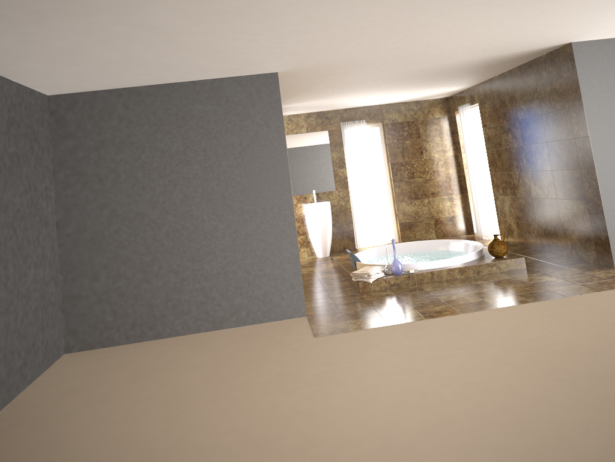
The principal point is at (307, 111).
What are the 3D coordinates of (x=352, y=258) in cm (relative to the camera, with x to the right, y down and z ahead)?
(58, 192, 677)

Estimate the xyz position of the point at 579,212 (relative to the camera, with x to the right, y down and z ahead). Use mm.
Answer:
(3177, 1174, 6068)

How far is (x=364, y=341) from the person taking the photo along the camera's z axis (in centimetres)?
421

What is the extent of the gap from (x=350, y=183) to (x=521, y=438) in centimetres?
670

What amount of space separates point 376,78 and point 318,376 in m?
3.89

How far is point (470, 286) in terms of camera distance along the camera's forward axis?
558 cm

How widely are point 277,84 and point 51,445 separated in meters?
3.51

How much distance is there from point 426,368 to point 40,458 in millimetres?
2392

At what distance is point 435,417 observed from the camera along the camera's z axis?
282 centimetres

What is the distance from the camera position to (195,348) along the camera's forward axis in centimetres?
459

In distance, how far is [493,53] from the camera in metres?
5.95

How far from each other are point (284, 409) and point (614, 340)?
231cm

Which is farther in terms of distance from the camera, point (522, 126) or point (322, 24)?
point (522, 126)

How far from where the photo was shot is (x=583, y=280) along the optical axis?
206 inches

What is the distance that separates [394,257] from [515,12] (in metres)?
3.13

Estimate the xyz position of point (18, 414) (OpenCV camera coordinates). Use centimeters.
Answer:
(-201, 210, 360)

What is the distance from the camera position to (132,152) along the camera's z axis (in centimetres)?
524

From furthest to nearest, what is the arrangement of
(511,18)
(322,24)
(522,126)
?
(522,126), (511,18), (322,24)

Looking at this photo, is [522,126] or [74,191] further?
[522,126]

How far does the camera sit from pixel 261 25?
3.79 meters

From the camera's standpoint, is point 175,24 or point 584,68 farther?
point 584,68

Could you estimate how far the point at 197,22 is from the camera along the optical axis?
3544mm

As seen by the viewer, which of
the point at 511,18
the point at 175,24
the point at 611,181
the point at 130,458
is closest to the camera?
the point at 130,458
